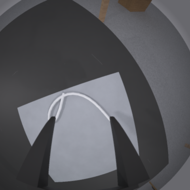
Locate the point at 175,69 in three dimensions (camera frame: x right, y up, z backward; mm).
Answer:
(1941, 586, -1444)

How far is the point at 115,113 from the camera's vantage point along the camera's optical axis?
0.668ft

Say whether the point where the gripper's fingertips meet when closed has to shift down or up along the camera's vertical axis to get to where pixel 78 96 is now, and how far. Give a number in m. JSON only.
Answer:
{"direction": "up", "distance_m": 0.028}

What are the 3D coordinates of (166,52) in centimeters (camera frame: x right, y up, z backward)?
(168.8, 94.5, -143.1)

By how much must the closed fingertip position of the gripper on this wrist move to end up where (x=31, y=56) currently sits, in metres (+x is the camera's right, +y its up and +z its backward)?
(-0.155, 0.140, -0.065)

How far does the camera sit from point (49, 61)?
0.19 m

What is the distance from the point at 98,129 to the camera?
0.644 ft

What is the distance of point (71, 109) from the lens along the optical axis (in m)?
0.19

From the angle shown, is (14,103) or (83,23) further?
(83,23)

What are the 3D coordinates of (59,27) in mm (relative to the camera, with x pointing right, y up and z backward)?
(-101, 209, -198)

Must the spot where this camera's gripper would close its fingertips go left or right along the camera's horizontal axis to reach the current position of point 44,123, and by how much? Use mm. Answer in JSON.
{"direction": "left", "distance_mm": 101}

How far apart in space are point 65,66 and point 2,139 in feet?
1.07

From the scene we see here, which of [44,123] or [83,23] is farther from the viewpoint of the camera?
[83,23]

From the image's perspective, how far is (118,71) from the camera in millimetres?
212

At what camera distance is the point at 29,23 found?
18.5 cm

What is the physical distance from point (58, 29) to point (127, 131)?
0.35m

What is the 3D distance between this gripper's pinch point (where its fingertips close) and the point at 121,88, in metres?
0.13

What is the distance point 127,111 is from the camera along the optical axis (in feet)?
0.68

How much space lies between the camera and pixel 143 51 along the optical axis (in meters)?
1.31

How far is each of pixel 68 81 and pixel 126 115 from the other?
0.531ft

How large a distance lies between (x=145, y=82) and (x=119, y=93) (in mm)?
91

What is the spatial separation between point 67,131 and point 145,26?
2449 mm

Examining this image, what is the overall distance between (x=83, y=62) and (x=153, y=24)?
8.912ft

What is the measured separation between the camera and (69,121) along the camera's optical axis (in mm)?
188
